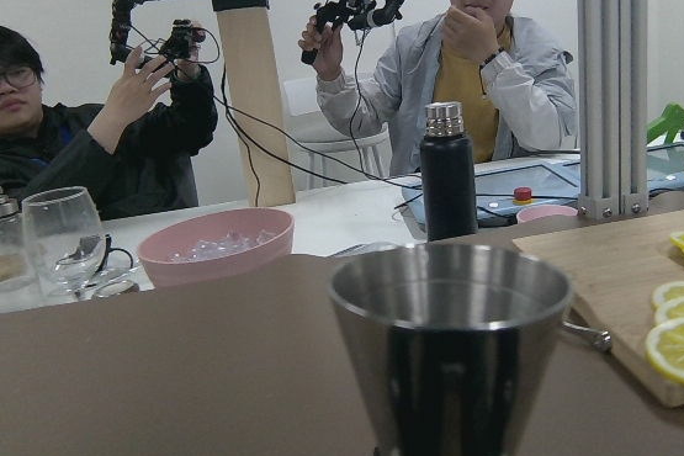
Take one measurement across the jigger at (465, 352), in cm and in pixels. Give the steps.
Actual size ≈ 6.8 cm
Edge pixels: (348, 352), (550, 352)
Size in pixels = 550 - 348 = 202 px
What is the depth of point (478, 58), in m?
1.223
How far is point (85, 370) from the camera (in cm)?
43.5
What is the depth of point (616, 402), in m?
0.337
